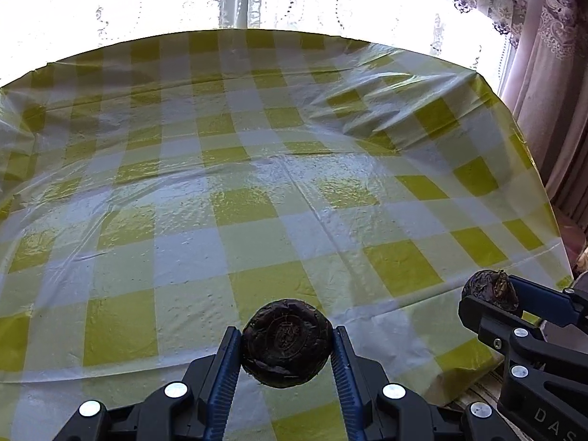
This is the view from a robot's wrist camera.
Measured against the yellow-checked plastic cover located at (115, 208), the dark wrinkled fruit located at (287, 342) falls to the right in the image.
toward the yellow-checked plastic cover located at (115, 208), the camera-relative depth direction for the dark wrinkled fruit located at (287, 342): farther
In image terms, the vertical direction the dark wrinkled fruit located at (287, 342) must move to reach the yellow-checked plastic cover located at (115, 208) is up.
